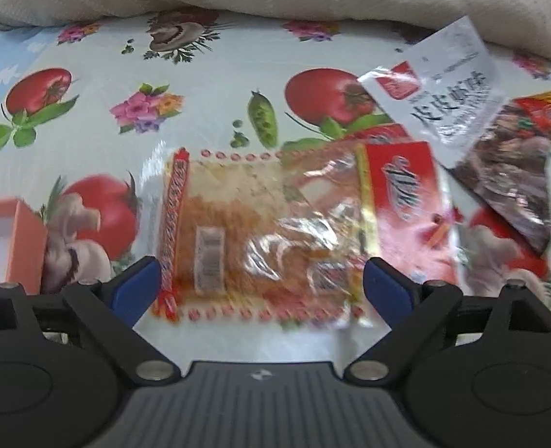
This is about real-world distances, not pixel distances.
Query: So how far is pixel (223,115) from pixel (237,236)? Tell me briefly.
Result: Best guess: 10.3 centimetres.
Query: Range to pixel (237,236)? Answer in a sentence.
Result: It's about 18.5 centimetres away.
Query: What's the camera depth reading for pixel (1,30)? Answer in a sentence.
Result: Pixel (1,30) sits about 30.9 centimetres away.
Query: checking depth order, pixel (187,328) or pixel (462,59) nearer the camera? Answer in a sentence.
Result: It looks like pixel (187,328) is nearer.
